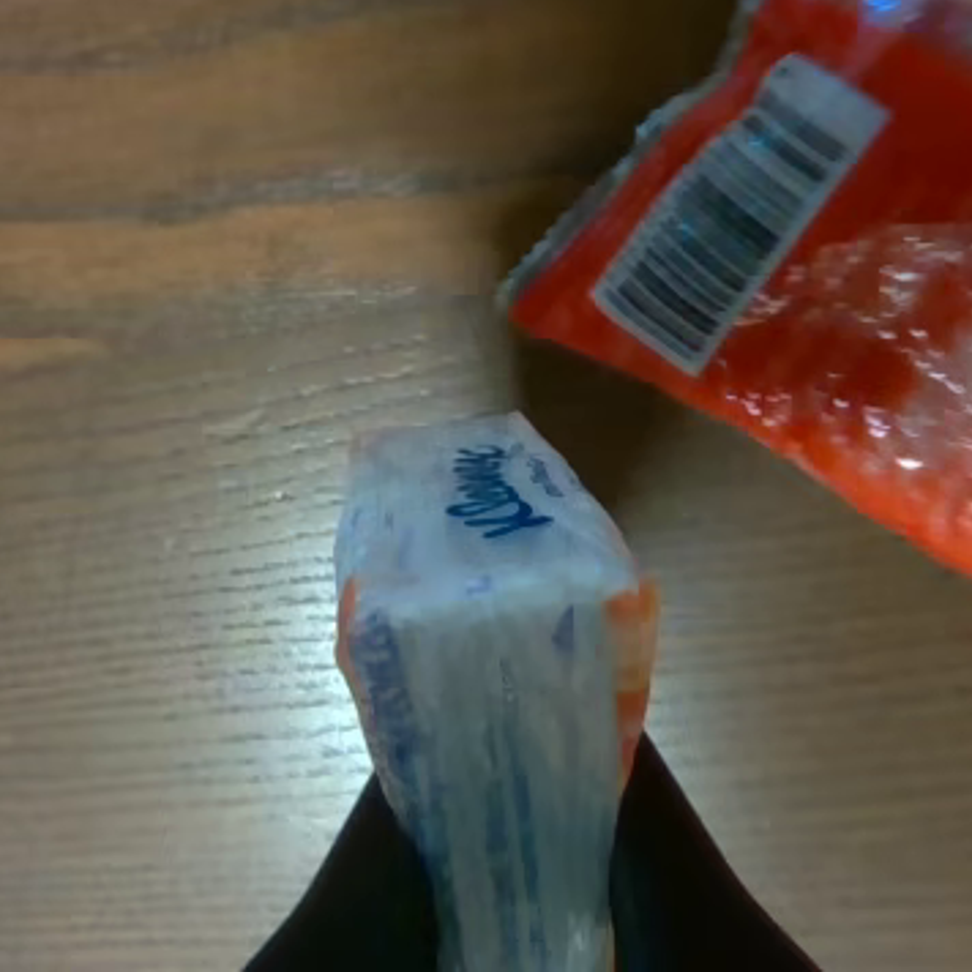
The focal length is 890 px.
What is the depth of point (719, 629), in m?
0.168
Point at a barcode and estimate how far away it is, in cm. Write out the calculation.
Position in the image: (730, 219)
Edges: (638, 339), (835, 77)
Apparent span = √((835 − 638)² + (339 − 77)²) = 328 px
Actual span ≈ 4.3 cm
Depth = focal length × actual span / apparent span = 890 × 4.3 / 328 = 11.7 cm
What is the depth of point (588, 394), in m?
0.157
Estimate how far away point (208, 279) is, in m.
0.157
